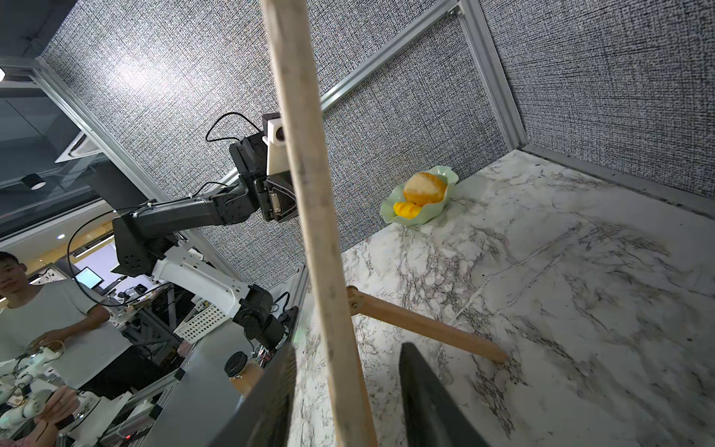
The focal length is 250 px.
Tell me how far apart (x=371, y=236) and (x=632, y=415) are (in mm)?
636

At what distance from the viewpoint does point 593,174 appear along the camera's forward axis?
472 millimetres

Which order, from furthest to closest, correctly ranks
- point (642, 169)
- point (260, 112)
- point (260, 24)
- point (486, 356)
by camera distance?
point (260, 112) > point (260, 24) > point (642, 169) > point (486, 356)

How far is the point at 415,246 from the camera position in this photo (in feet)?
2.09

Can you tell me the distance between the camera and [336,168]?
2.619 feet

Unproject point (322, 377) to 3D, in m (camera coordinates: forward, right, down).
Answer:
(0.485, -0.050, 0.291)

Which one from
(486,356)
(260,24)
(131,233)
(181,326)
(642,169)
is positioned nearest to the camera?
(486,356)

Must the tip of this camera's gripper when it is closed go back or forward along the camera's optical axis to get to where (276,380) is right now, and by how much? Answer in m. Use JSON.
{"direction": "back", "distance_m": 0.022}

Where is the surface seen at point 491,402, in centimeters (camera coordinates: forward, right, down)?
(29.8, 17.1, 20.7)

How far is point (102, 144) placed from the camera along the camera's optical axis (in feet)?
2.58

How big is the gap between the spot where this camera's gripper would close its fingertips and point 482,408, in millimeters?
305

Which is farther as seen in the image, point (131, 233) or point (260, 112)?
point (260, 112)

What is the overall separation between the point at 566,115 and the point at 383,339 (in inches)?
21.66

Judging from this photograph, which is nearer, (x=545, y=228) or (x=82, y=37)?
(x=545, y=228)

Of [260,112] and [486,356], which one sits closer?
[486,356]

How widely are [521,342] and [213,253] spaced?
0.96 m

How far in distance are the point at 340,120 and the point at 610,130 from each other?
0.58 metres

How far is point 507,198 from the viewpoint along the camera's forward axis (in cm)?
56.7

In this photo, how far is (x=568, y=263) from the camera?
37.2 cm

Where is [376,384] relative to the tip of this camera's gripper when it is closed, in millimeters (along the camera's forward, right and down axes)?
(308, 44, 202)

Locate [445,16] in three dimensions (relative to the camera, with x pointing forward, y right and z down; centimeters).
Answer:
(62.4, 24.4, -46.8)

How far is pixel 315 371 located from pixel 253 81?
711 mm

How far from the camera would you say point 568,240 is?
1.317 ft

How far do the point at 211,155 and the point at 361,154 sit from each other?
480mm

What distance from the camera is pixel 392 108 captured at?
718 millimetres

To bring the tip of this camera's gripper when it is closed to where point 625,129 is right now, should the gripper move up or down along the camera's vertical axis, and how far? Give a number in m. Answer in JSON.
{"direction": "up", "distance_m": 0.177}

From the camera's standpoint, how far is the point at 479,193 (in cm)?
65.0
